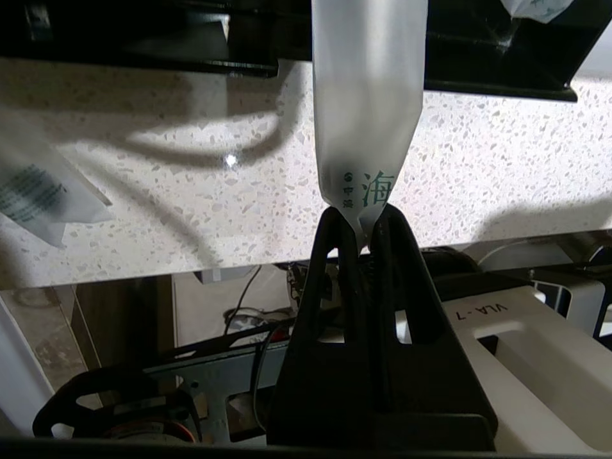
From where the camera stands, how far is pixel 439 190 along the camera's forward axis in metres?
0.261

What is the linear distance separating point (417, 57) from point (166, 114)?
0.400ft

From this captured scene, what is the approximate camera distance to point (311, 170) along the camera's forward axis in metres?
0.226

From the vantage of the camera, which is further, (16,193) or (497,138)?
(497,138)

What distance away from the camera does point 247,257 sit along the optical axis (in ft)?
0.853

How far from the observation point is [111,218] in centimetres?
20.5

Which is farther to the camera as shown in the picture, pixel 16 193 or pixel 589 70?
pixel 589 70

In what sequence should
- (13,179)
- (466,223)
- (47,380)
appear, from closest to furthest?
(13,179)
(466,223)
(47,380)

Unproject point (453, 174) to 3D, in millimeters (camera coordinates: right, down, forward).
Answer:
(90, -34, 255)

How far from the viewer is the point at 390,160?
11.0 centimetres

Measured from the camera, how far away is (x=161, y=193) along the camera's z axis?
213 millimetres

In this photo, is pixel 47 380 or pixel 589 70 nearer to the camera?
pixel 589 70

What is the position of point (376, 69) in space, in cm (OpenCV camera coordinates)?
(1.7, -3.8, 10.0)

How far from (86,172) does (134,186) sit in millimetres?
21

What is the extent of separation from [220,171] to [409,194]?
11.5 cm

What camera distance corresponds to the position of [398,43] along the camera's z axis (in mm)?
98

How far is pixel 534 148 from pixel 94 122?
0.244 meters

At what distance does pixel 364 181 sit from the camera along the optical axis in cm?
11.3

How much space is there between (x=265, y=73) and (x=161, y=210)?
0.116 meters

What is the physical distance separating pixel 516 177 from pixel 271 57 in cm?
20.5

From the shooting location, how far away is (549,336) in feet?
1.250

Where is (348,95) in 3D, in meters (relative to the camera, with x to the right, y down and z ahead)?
(0.011, -0.033, 0.104)

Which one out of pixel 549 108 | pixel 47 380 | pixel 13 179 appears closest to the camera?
pixel 13 179
